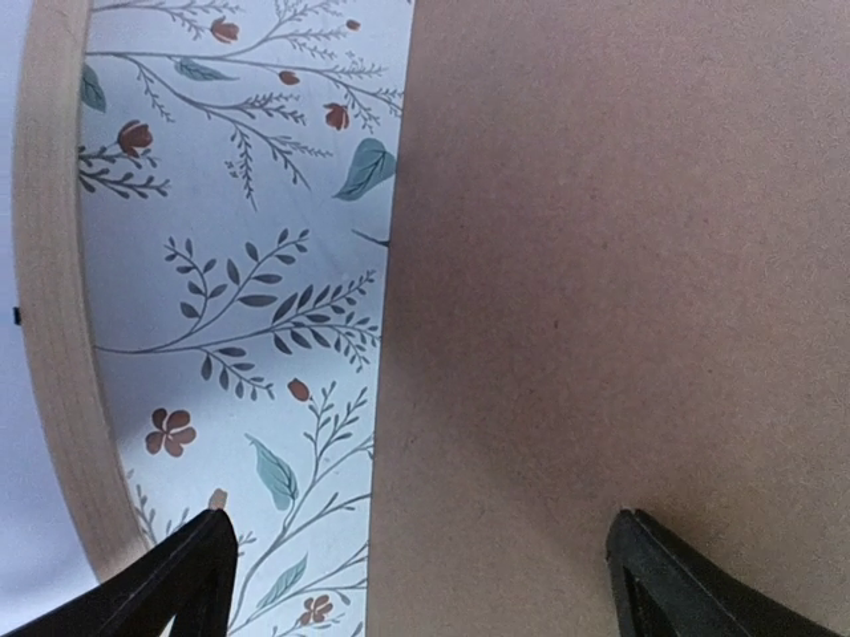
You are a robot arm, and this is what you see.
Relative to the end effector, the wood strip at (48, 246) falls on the left.
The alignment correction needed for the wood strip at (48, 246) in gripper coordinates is 9.6 centimeters left and 6.4 centimeters up.
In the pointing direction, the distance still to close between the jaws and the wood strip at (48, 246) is 2.4 centimeters.
